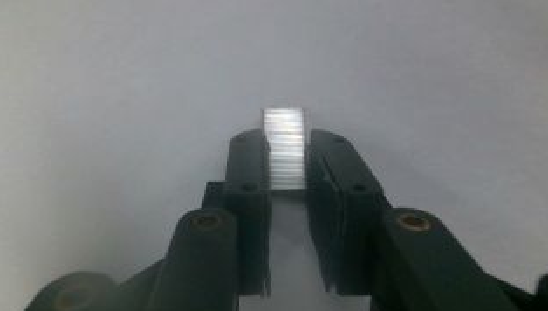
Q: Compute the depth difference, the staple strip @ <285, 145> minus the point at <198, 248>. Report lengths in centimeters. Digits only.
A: 4
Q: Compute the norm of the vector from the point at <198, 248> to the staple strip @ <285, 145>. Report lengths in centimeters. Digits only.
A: 4
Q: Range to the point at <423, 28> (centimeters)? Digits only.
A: 12
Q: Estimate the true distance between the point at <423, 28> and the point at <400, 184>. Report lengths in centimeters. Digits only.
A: 5
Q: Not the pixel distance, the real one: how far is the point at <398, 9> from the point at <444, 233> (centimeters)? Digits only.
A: 9
